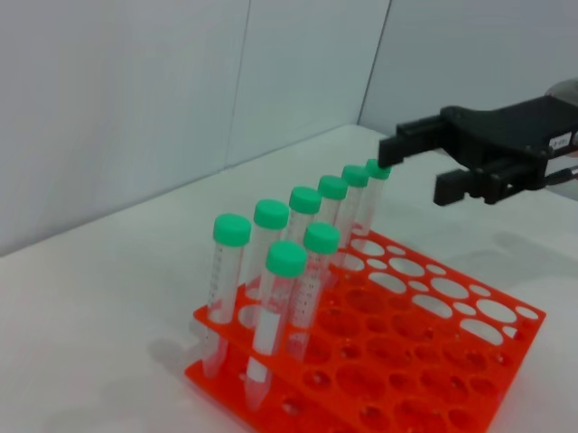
Operator: How far away from the viewer does the spot at pixel 484,245 sit?
Robot: 0.579 m
Operator: How far away from the viewer does the spot at pixel 231,373 sit?
Robot: 0.315 m
Operator: How far away from the viewer does the spot at pixel 51,356 sit?
Robot: 0.318 m
